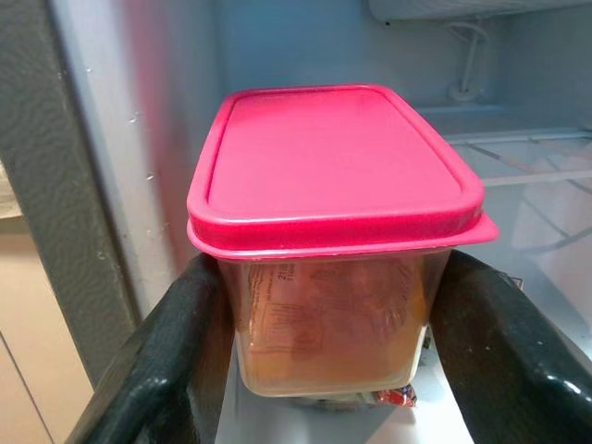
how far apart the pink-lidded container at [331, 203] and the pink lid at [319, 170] 0.7 in.
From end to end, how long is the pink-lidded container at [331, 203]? 4.2 in.
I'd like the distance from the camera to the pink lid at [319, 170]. 3.5 in.
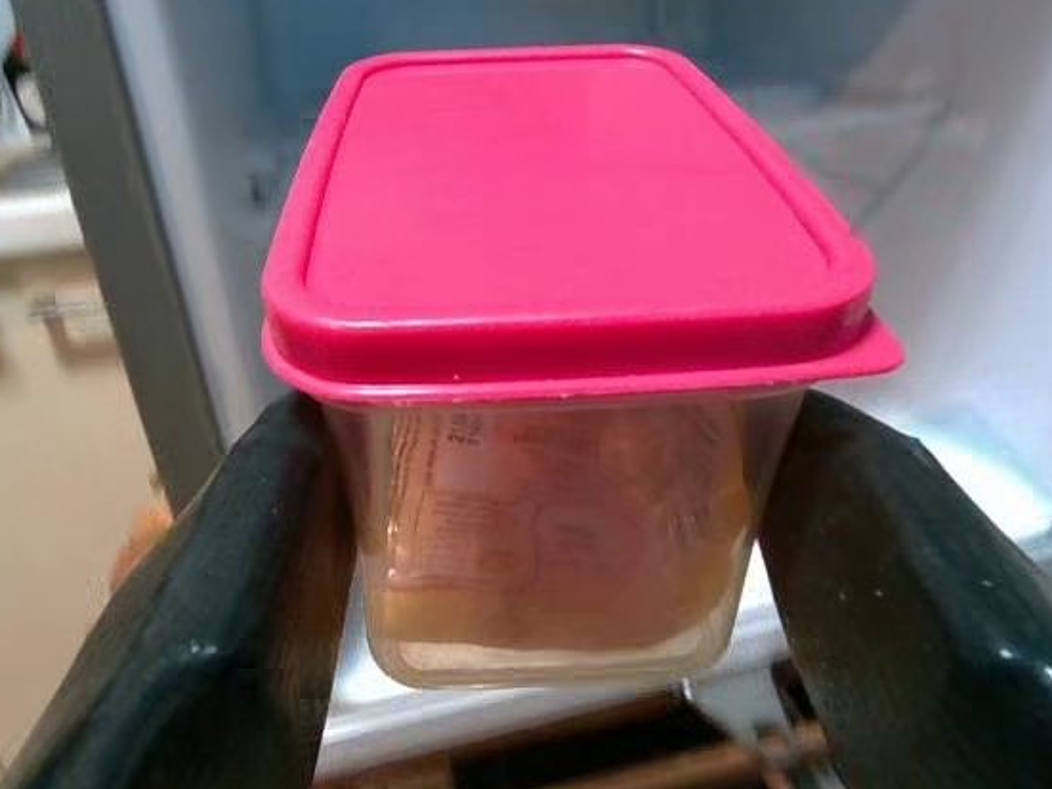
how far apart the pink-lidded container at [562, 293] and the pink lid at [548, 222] 0.7 in.
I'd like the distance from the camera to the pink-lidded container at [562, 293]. 2.9 in.
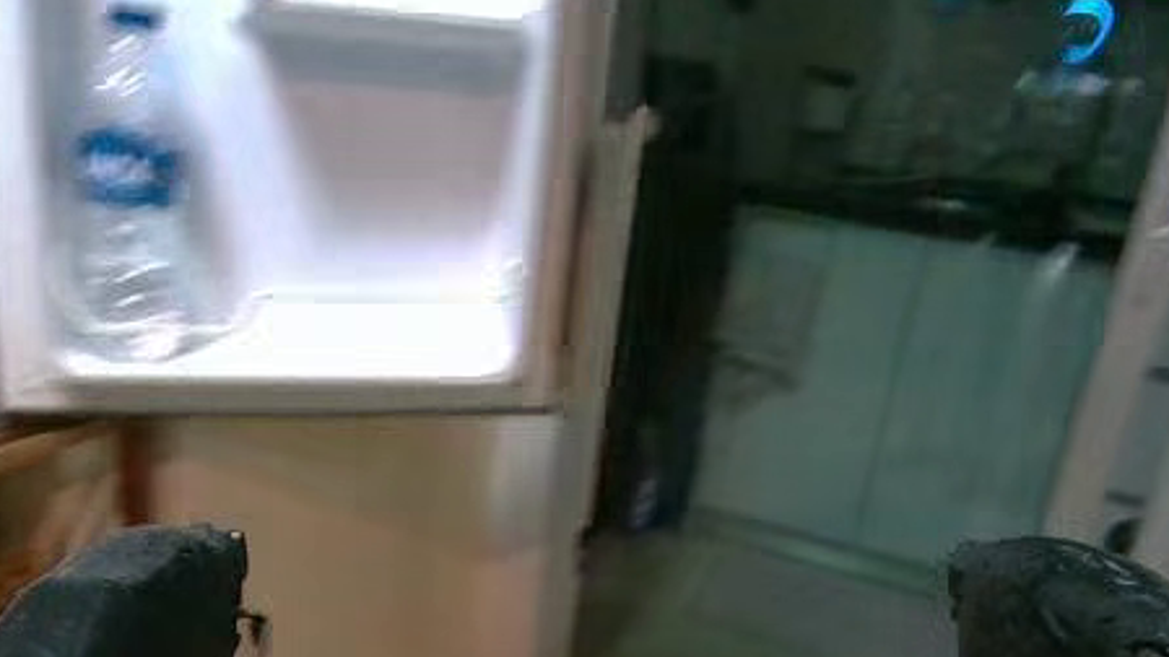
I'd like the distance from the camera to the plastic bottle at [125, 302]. 24.7 in.
